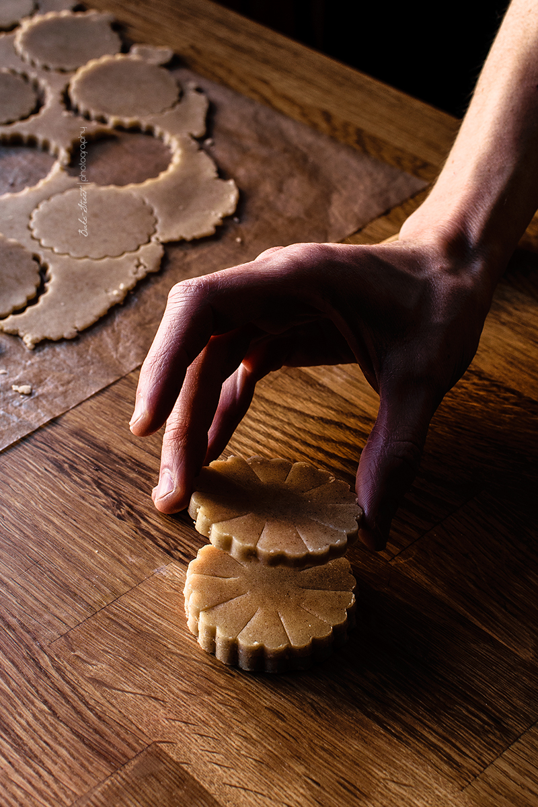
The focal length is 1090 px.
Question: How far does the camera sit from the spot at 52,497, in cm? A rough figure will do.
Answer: Roughly 44 centimetres from the viewpoint.

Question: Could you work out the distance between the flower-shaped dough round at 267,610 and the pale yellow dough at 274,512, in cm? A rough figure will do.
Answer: 4 centimetres or so.

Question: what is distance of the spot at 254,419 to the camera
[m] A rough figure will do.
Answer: 0.48 metres or so.

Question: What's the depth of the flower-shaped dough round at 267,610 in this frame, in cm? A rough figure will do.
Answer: Maybe 40 centimetres.

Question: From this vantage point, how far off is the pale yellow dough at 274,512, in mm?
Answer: The depth is 403 millimetres.

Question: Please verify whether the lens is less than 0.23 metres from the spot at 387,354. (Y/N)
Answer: N.

